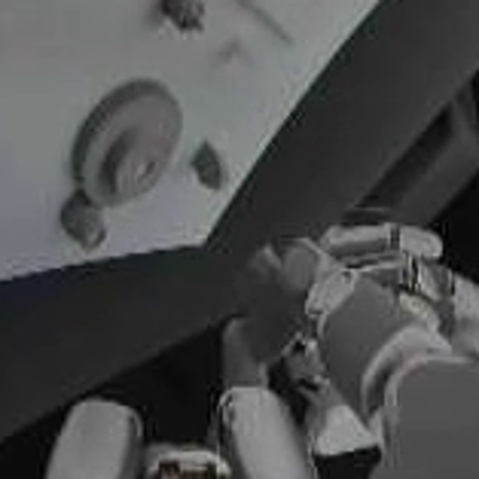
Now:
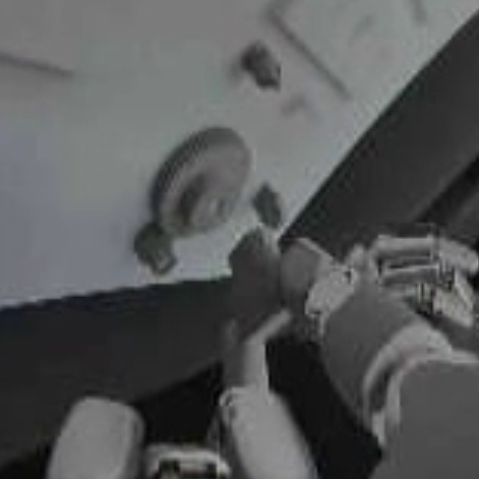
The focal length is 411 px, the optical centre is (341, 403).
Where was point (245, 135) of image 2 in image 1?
[173, 88]
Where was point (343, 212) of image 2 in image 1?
[299, 170]
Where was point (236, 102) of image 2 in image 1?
[159, 50]
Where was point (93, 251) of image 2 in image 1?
[19, 229]
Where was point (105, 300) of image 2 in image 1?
[42, 281]
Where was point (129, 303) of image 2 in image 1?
[61, 284]
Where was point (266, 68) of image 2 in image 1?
[187, 9]
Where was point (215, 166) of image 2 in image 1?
[140, 124]
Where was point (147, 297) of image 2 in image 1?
[79, 276]
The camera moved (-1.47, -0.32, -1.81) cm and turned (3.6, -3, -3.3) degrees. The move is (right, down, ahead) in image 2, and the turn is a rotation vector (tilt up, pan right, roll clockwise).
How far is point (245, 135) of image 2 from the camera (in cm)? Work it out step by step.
In image 1: (173, 88)
Lens distortion: too large to triangulate
Depth by eye ~ 21.2 cm
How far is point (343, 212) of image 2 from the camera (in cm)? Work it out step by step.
In image 1: (299, 170)
Lens distortion: too large to triangulate
Depth by eye ~ 44.2 cm
